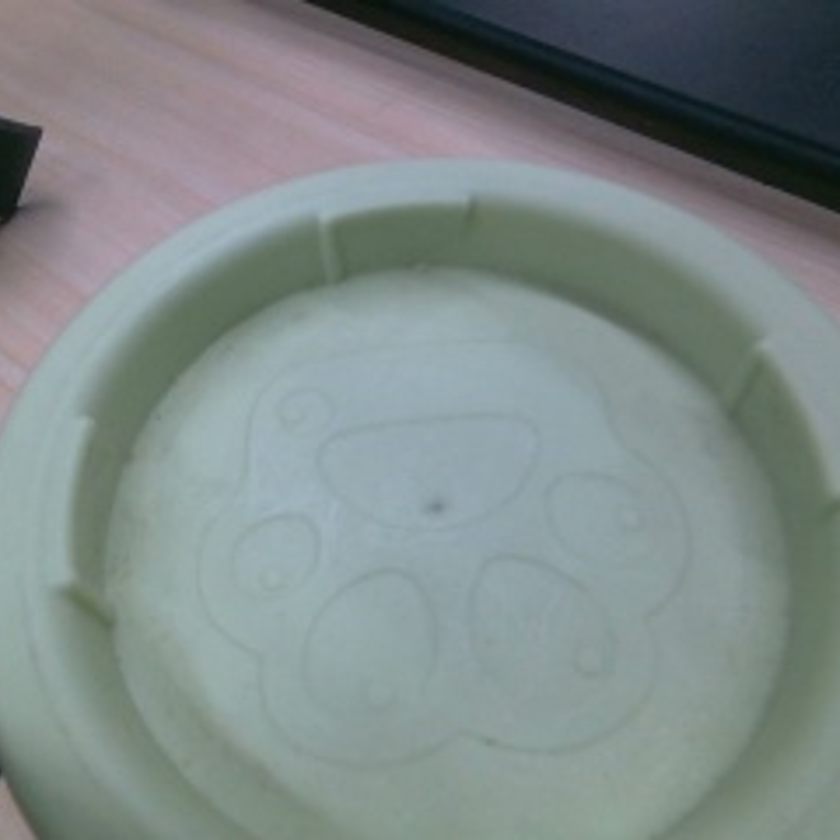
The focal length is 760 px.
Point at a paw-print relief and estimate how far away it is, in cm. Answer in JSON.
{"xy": [446, 551], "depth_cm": 6.2}
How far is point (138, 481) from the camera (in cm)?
6.9
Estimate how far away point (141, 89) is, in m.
0.223
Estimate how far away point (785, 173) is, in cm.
17.3
